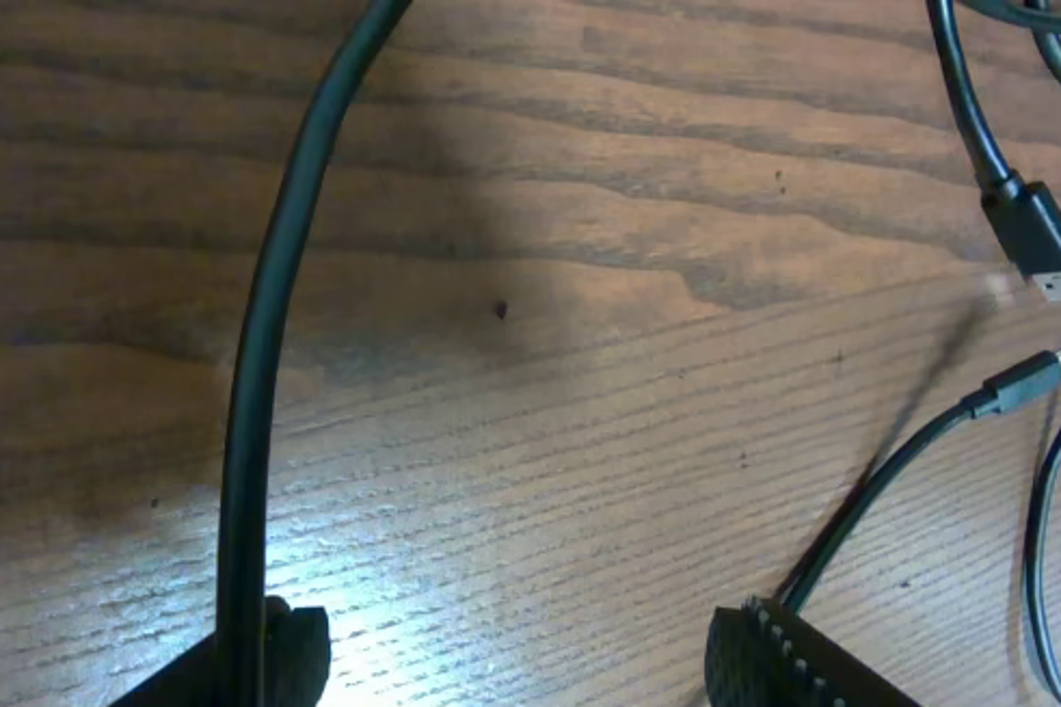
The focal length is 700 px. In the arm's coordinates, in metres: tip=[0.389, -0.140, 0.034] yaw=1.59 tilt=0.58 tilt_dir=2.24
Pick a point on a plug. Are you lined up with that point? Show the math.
Plug: pixel (1036, 234)
Where the gripper would land: (408, 542)
Offset right in the image ≈ 0.180 m
Offset up in the image ≈ 0.068 m
Image right, in the arm's axes = (cos(yaw), sin(yaw)) = (cos(1.59), sin(1.59)) = (-0.019, 1.000)
Image up, in the arm's axes = (-sin(yaw), cos(yaw)) = (-1.000, -0.019)
Move = offset right × image right + offset up × image up = 0.180 × (-0.019, 1.000) + 0.068 × (-1.000, -0.019) = (-0.071, 0.179) m
Target = tip + move = (0.389, -0.140) + (-0.071, 0.179) = (0.318, 0.039) m
Length of the move = √((-0.071)² + 0.179²) = 0.193 m
Lined up (within 0.02 m)? 0.193 ≥ 0.02, so no
